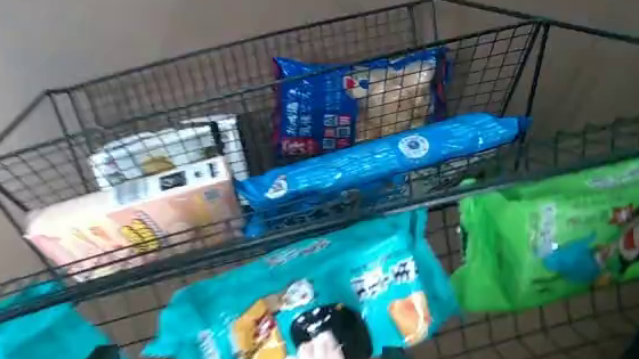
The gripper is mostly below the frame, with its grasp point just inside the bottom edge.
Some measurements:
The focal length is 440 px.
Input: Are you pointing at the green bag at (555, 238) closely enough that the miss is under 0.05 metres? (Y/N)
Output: N
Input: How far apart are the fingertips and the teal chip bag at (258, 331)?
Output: Approx. 8 millimetres
